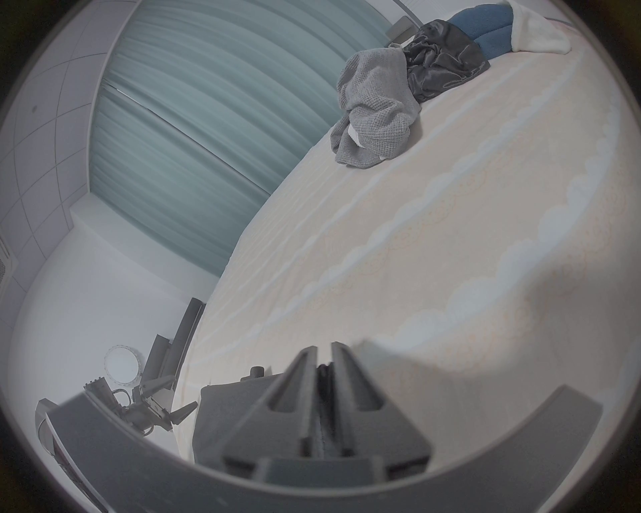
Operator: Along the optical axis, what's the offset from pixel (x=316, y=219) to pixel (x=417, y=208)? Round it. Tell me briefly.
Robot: Close to -0.13 meters.
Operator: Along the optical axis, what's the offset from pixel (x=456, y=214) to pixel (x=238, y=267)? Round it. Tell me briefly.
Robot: Close to 0.51 meters.
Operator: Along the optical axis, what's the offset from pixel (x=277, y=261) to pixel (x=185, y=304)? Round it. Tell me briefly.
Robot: Close to 1.80 meters.
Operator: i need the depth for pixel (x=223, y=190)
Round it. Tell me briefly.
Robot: That's 1.43 meters.
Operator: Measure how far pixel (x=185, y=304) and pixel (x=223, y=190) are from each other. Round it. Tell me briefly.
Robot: Straight line: 1.80 meters.
